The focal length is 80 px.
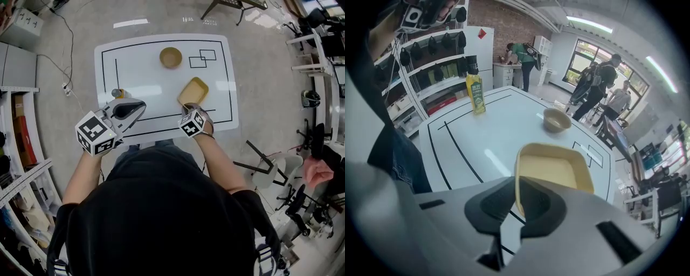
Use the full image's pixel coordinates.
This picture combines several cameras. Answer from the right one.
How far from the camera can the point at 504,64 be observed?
169.3 centimetres

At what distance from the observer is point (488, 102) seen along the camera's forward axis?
369 millimetres

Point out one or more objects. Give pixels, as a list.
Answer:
- container (554, 170)

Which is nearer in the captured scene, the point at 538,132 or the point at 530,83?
the point at 538,132

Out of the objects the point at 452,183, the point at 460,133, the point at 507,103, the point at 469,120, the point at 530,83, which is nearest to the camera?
the point at 452,183

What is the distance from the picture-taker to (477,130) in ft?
0.852

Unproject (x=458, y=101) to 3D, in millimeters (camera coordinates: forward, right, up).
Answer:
(1366, -1168, 691)

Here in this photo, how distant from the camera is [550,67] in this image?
296.6cm

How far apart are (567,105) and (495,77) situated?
91.27 inches

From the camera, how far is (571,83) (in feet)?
9.851

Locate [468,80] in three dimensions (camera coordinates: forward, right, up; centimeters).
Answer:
(20.1, -15.0, 17.4)

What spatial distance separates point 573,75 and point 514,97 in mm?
4318

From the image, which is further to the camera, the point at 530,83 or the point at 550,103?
the point at 530,83

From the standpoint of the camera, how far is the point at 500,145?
0.775ft

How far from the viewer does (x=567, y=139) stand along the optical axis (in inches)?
11.21

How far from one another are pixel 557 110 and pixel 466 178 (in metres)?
0.388

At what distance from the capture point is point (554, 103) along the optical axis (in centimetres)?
215.8

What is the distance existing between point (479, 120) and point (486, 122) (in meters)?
0.032
